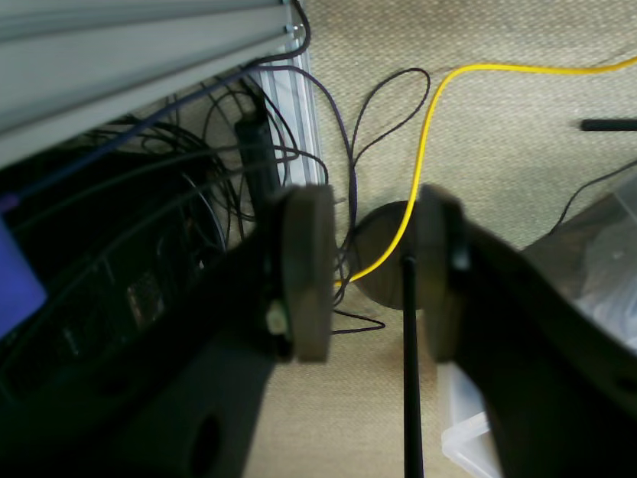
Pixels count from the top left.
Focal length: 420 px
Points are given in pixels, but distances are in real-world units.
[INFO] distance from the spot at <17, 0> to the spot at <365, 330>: 707 mm
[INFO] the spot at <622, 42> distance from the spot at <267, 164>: 482 mm
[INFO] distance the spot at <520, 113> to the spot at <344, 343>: 520 mm
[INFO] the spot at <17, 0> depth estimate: 171 mm
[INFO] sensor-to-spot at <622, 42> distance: 466 mm
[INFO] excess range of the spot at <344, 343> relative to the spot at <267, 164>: 221 mm
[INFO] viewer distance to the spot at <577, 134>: 529 mm
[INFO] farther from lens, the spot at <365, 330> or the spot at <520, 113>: the spot at <365, 330>
